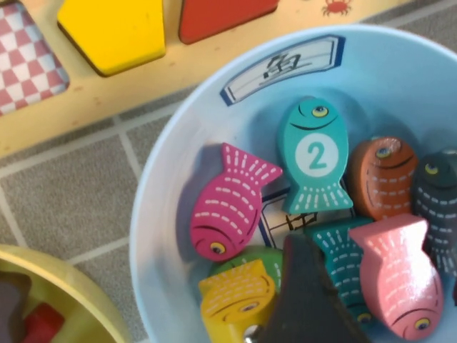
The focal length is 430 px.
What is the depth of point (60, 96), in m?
0.154
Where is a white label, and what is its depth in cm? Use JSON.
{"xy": [282, 68], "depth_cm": 13.3}
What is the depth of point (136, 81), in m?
0.155
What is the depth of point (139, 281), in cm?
11.5
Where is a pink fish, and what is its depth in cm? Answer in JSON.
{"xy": [396, 275], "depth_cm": 14.2}
